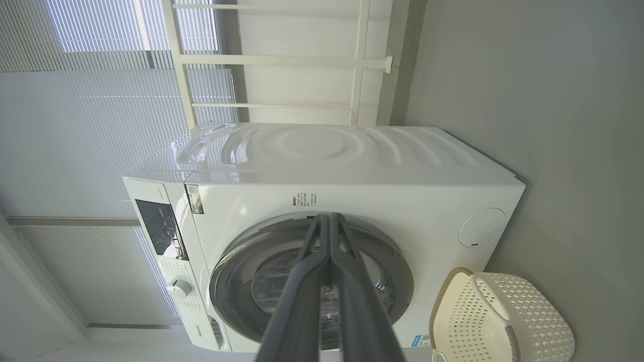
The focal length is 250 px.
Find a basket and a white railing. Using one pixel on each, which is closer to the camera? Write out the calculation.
Basket: at (529, 337), depth ≈ 36.0 cm
White railing: at (358, 63), depth ≈ 103.8 cm
Depths: 36.0 < 103.8
Closer to the camera: basket
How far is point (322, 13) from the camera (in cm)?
101.5
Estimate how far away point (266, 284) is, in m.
0.569
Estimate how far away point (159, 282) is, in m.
1.751
